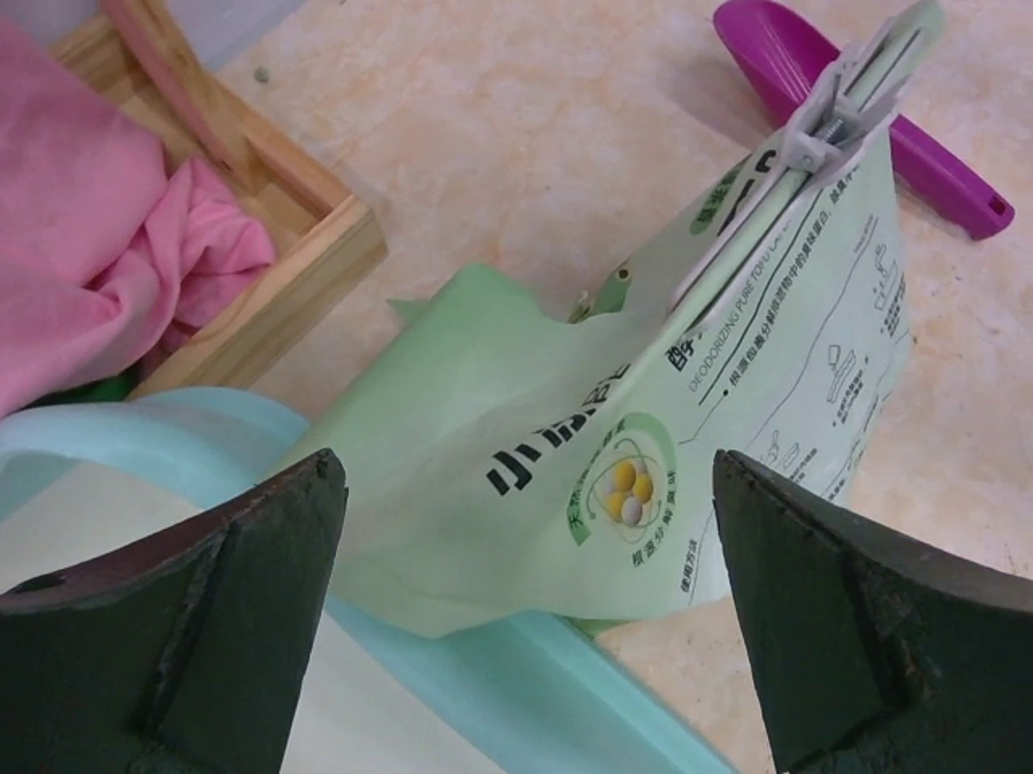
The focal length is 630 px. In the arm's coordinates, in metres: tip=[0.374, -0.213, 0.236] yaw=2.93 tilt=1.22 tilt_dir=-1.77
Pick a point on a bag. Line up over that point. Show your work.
Bag: at (525, 450)
Where the gripper would land: (531, 480)
Error right in the image ≈ -0.002 m
Error up in the image ≈ 0.008 m
Image right, in the arm's axes = (cos(yaw), sin(yaw)) = (cos(2.93), sin(2.93)) = (-0.978, 0.210)
Image up, in the arm's axes = (-sin(yaw), cos(yaw)) = (-0.210, -0.978)
Move = error right * image right + error up * image up = -0.002 * (-0.978, 0.210) + 0.008 * (-0.210, -0.978) = (0.000, -0.008) m
New position = tip + move = (0.374, -0.213) + (0.000, -0.008) = (0.374, -0.221) m
Distance to move = sqrt(0.000^2 + (-0.008)^2) = 0.008 m
Already lined up (within 0.02 m)? 0.008 < 0.02, so yes
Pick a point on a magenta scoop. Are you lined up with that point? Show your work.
Magenta scoop: at (780, 52)
Where the gripper would land: (531, 480)
Error right in the image ≈ 0.156 m
Error up in the image ≈ 0.314 m
Image right, in the arm's axes = (cos(yaw), sin(yaw)) = (cos(2.93), sin(2.93)) = (-0.978, 0.210)
Image up, in the arm's axes = (-sin(yaw), cos(yaw)) = (-0.210, -0.978)
Move = error right * image right + error up * image up = 0.156 * (-0.978, 0.210) + 0.314 * (-0.210, -0.978) = (-0.219, -0.274) m
New position = tip + move = (0.374, -0.213) + (-0.219, -0.274) = (0.155, -0.487) m
Distance to move = sqrt((-0.219)^2 + (-0.274)^2) = 0.351 m
Lined up (within 0.02 m)? 0.351 >= 0.02, so no
